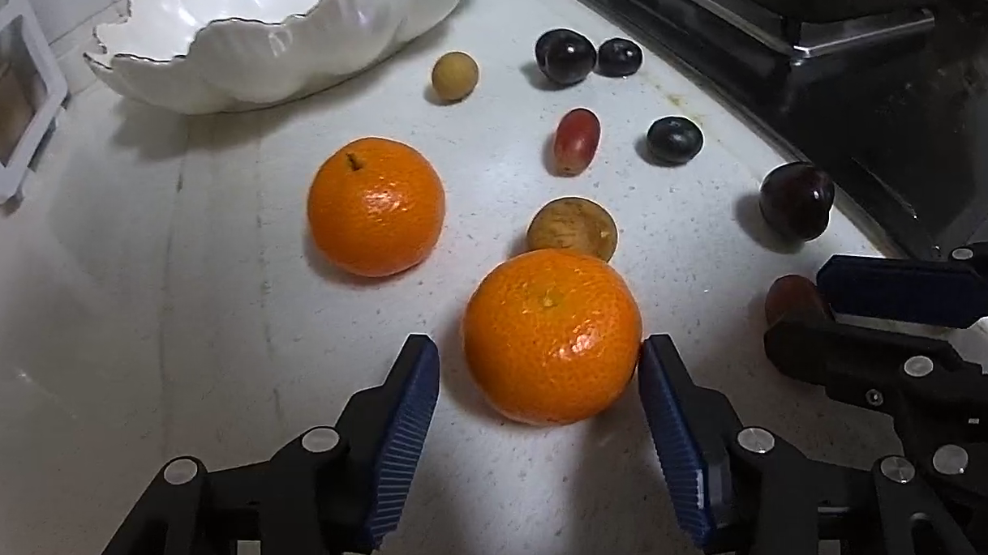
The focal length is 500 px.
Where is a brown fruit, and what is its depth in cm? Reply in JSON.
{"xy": [572, 229], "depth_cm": 14.4}
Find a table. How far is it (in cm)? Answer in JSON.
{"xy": [181, 316], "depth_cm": 15.6}
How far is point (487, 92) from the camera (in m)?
0.236
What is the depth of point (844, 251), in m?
0.159
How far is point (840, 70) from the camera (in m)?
0.232
